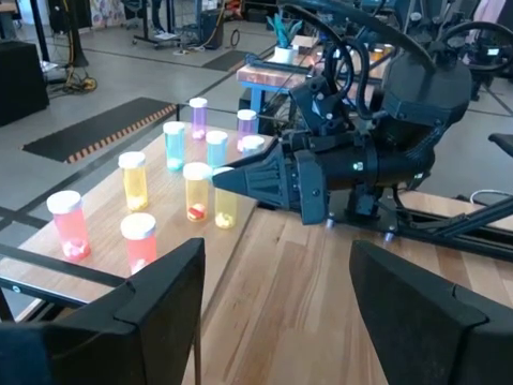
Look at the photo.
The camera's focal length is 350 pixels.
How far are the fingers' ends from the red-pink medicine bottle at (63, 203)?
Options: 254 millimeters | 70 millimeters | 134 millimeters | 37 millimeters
254 millimeters
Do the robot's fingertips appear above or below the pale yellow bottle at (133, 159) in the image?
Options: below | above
below
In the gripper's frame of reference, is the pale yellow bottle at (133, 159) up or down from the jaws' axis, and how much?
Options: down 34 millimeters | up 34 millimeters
down 34 millimeters
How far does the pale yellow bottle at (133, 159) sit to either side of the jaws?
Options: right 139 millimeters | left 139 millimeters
left 139 millimeters
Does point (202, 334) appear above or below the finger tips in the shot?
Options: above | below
below
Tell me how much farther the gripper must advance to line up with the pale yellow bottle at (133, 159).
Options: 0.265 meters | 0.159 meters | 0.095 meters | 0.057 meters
0.265 meters
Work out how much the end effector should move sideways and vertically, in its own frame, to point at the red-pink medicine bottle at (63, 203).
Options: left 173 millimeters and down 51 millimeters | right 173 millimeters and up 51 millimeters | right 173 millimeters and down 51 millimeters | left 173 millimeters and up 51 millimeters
left 173 millimeters and down 51 millimeters
